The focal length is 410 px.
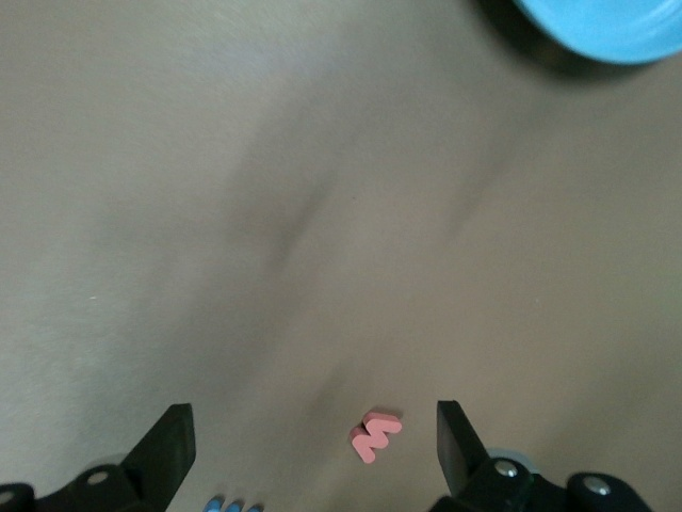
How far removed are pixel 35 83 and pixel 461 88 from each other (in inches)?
8.14

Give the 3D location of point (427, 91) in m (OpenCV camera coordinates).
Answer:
(0.046, -0.090, 0.222)

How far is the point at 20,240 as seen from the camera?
0.196m

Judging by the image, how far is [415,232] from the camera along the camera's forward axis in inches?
9.60

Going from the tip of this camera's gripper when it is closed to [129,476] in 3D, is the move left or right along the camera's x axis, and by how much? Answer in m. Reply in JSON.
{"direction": "left", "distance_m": 0.046}

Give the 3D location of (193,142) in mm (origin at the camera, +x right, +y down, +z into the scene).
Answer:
(-74, -57, 202)

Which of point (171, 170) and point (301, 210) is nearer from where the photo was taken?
point (171, 170)

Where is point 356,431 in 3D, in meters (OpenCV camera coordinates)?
(0.009, 0.114, 0.270)

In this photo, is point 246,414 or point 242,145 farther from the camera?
point 246,414

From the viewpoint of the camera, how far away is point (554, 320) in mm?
289

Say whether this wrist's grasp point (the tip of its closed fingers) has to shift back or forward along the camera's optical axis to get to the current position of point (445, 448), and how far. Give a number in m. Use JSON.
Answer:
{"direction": "back", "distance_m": 0.029}

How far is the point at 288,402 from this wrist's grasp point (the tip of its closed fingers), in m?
0.100

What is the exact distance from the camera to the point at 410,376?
0.273 metres

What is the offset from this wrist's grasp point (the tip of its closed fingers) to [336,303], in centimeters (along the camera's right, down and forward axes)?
(0.7, -3.3, 8.1)

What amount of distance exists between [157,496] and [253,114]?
0.165m

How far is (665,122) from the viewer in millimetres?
264

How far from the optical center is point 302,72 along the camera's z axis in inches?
8.06

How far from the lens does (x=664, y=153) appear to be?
10.64 inches

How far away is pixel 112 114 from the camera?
190 millimetres

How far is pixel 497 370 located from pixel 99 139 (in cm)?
27.8

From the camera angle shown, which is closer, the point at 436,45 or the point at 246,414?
the point at 436,45

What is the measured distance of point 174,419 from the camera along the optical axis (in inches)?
5.27

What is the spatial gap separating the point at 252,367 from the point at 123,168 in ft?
0.422

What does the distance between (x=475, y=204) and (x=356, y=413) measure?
15.4cm

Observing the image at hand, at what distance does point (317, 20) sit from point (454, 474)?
0.202m
